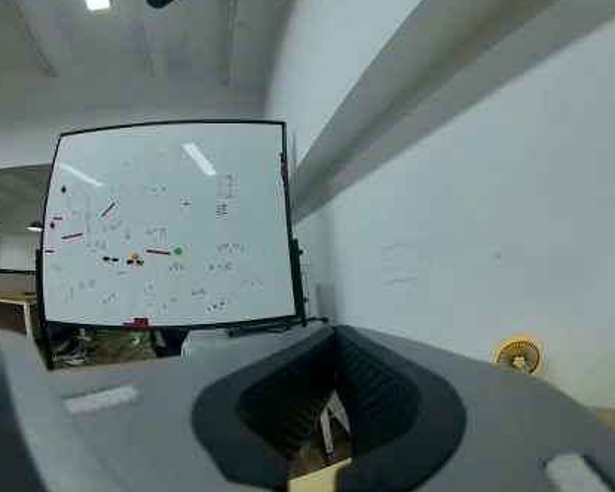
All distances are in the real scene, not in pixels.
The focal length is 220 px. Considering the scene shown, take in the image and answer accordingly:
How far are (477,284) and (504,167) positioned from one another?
0.768ft

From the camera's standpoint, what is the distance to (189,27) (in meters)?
1.471

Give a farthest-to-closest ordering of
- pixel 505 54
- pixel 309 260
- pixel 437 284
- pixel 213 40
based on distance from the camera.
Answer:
pixel 213 40, pixel 309 260, pixel 437 284, pixel 505 54

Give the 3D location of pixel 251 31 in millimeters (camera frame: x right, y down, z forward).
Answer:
(-572, -1879, 1474)

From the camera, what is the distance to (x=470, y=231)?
381 millimetres

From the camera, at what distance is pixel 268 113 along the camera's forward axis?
5.966 feet

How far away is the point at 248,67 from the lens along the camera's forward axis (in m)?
1.919

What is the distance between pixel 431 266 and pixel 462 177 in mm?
223

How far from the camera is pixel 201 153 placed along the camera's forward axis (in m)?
0.871

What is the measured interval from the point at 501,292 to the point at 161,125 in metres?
1.300

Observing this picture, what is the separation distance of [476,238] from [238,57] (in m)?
2.549

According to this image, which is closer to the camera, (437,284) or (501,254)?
(501,254)

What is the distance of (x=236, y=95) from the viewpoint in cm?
220.0

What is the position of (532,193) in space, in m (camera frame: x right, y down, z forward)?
(0.362, -0.073, 0.250)

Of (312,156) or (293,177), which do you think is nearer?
(312,156)

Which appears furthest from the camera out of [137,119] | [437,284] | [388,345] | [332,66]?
[137,119]

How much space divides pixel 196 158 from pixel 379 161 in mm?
741

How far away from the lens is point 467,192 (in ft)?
1.226

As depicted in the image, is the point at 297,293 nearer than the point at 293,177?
Yes

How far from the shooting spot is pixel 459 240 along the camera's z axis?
407 mm

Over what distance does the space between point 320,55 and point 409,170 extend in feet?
1.813

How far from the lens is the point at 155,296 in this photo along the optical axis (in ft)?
2.620

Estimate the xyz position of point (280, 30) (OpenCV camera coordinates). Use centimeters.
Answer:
(-29.5, -178.8, 139.0)
